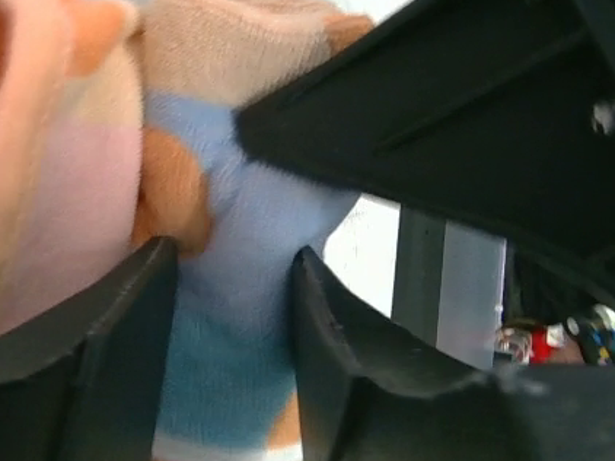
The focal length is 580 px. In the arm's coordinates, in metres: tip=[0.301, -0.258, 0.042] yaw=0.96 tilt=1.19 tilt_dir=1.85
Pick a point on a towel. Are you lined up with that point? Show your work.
Towel: at (41, 88)
Going straight down, the gripper lands at: (228, 255)
Error right in the picture ≈ -0.046 m
Error up in the picture ≈ 0.040 m
Picture right, in the arm's axes = (cos(yaw), sin(yaw)) = (cos(0.96), sin(0.96)) = (0.574, 0.819)
Picture up, in the arm's axes = (-sin(yaw), cos(yaw)) = (-0.819, 0.574)
Move = error right × picture right + error up × picture up = -0.046 × (0.574, 0.819) + 0.040 × (-0.819, 0.574) = (-0.059, -0.015) m
Goal = tip + move = (0.301, -0.258) + (-0.059, -0.015) = (0.242, -0.273) m
Length of the move = √((-0.059)² + (-0.015)²) = 0.061 m
Lined up (within 0.02 m)? 0.061 ≥ 0.02, so no
